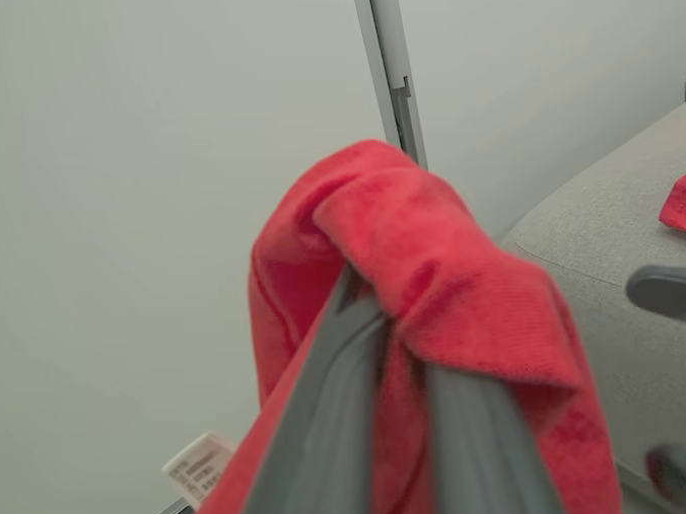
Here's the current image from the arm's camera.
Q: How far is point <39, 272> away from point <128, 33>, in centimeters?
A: 27.2
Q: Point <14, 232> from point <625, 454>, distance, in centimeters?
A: 68.0
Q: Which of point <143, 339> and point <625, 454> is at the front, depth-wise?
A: point <625, 454>
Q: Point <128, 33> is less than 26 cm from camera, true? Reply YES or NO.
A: NO
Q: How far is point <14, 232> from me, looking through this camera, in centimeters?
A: 54.7
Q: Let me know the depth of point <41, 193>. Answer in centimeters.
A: 54.8
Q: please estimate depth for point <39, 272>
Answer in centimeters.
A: 57.1
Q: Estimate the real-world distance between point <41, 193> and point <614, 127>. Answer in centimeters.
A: 118.3
